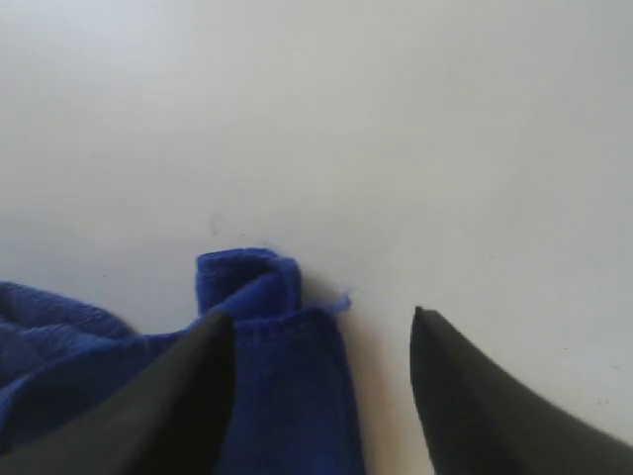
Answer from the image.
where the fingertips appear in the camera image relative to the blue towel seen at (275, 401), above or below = above
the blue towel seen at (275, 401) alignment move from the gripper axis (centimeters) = left 1.4 / down 3.6
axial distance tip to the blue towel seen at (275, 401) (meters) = 0.022
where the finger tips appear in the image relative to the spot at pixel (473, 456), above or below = above
